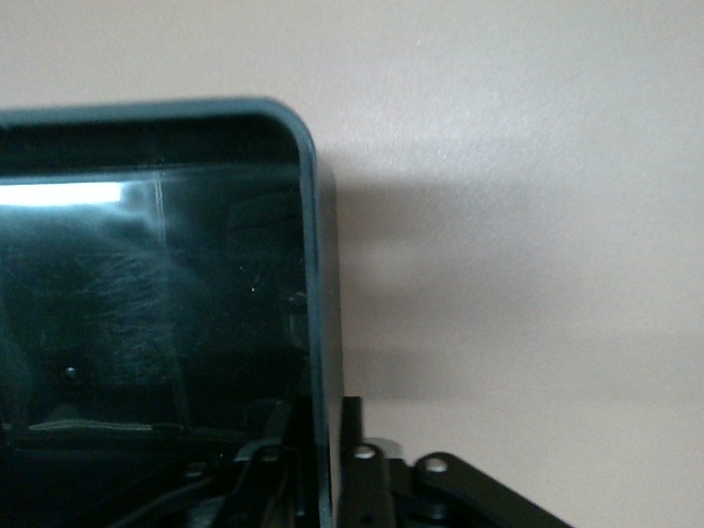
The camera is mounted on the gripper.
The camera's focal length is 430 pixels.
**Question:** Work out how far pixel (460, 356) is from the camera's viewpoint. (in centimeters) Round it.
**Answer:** Close to 22 cm.

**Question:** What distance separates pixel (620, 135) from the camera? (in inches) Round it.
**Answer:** Maybe 8 in.

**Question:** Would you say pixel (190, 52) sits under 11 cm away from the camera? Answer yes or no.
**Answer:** no

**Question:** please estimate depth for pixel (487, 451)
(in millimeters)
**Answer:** I'd estimate 228 mm.

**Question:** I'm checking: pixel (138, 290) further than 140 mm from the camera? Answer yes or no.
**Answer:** yes

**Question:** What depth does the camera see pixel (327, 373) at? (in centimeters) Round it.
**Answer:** That's 13 cm.

